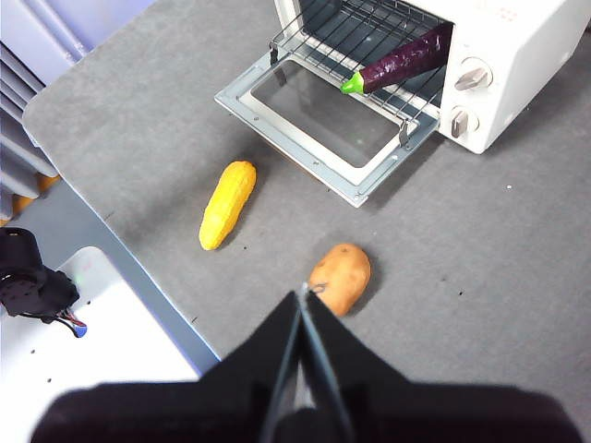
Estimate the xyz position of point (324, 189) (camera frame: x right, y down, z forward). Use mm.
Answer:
(30, -43, 581)

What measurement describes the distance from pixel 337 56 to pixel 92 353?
1.728 ft

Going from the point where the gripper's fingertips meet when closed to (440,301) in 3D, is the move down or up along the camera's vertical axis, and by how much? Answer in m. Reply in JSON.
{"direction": "down", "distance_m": 0.069}

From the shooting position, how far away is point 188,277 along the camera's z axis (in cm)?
56.0

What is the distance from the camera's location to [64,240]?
155.2 centimetres

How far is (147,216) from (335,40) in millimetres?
398

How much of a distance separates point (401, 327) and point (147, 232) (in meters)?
0.37

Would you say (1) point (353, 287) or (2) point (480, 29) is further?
(1) point (353, 287)

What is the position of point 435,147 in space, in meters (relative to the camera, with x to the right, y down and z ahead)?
(0.183, -0.101, 0.576)

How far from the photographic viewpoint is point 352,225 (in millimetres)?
551

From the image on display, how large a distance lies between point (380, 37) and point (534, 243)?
1.228ft

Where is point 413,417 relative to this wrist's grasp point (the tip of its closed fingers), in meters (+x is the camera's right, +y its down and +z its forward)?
(0.014, -0.001, -0.081)

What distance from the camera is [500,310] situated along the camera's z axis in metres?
0.47

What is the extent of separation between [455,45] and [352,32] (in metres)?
0.27

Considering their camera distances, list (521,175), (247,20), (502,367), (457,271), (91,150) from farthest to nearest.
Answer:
1. (247,20)
2. (91,150)
3. (521,175)
4. (457,271)
5. (502,367)

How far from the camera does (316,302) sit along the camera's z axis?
4.69 inches

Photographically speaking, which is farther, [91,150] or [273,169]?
[91,150]

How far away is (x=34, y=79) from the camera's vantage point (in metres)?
1.39

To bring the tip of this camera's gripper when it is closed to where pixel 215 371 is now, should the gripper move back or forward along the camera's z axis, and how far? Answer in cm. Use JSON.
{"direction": "back", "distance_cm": 5.2}

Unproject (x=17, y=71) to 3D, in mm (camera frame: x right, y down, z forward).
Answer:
(-915, -477, 1331)

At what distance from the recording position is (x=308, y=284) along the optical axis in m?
0.49

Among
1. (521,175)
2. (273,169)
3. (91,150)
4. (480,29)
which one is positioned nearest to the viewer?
(480,29)

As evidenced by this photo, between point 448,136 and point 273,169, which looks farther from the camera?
point 273,169

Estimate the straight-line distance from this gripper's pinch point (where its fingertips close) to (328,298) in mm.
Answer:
337

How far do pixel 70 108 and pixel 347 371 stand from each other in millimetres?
801

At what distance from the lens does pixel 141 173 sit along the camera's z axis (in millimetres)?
646

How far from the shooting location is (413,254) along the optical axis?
1.705 feet
